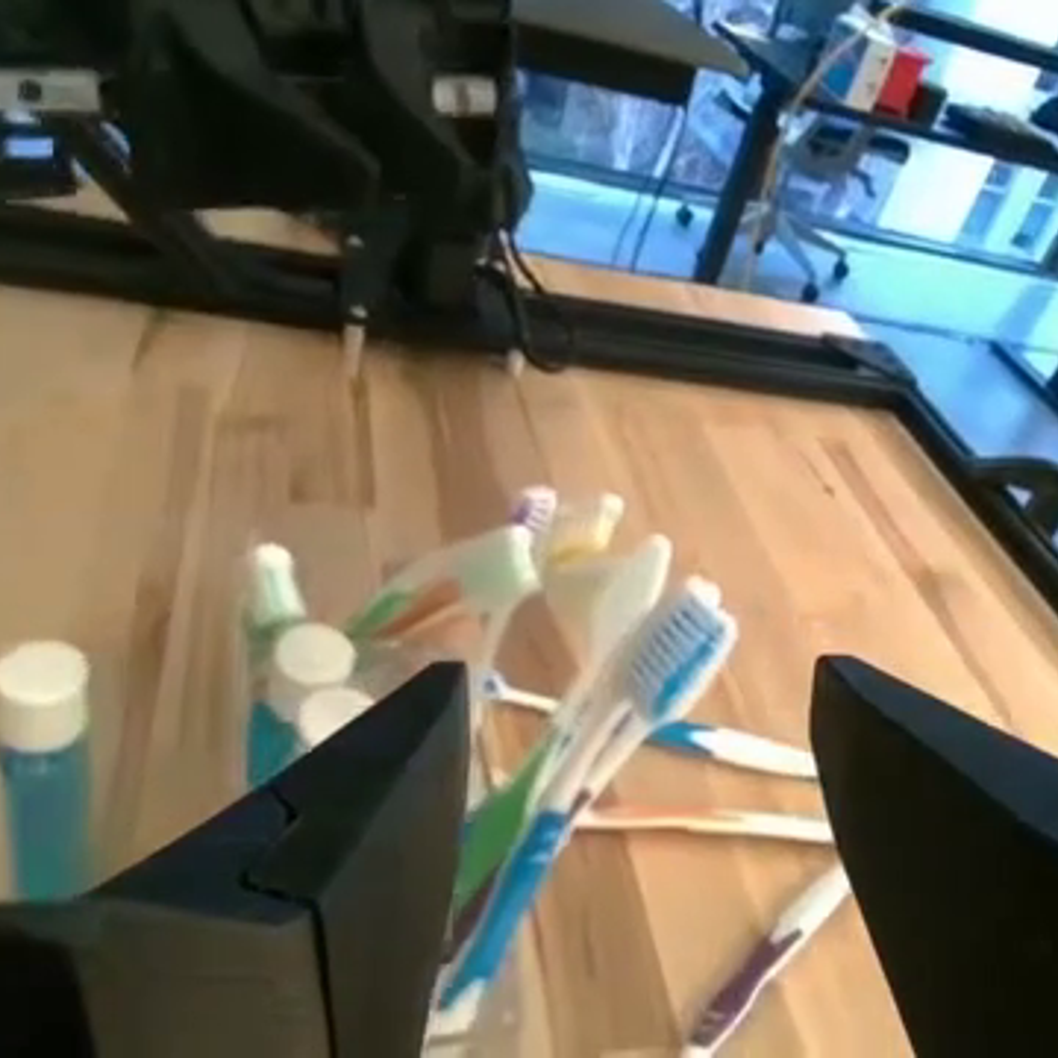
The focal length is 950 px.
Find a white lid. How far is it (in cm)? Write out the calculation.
Position in the image: (39, 674)
Edge pixels: (39, 642), (39, 750)
Size in the image = 750 - 642 = 108 px
Actual size ≈ 2.8 cm
Depth = focal length · actual size / size in the image = 950 · 2.8 / 108 = 24.6 cm
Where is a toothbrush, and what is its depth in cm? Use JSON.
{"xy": [818, 900], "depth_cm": 35.9}
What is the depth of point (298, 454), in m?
0.50
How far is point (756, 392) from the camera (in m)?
0.70
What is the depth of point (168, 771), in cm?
33.4
